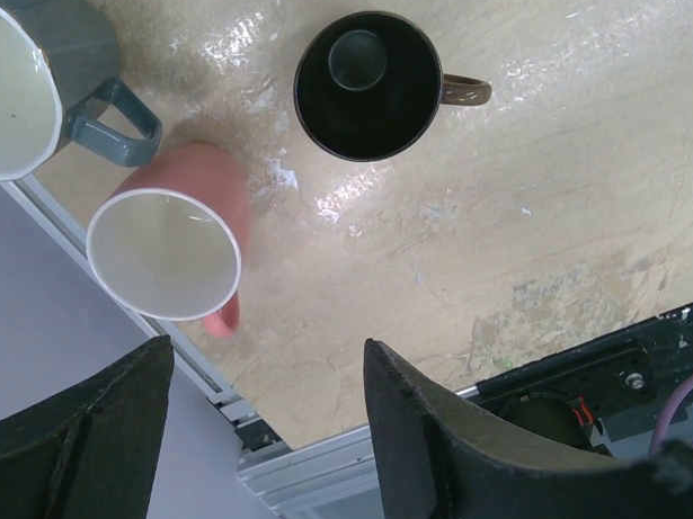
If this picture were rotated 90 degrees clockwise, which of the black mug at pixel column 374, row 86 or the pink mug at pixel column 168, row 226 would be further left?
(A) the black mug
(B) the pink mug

(B)

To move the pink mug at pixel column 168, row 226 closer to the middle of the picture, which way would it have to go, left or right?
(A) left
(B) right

(B)

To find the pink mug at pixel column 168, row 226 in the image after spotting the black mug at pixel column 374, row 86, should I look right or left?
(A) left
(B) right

(A)

